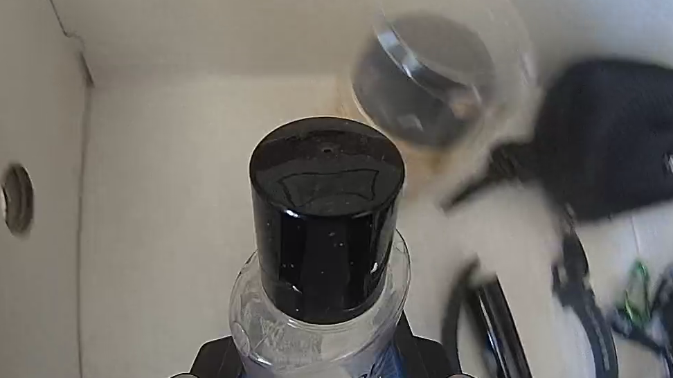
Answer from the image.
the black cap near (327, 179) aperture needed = 2.2 centimetres
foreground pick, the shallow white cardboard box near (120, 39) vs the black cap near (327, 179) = the black cap
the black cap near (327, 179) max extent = 3.8 centimetres
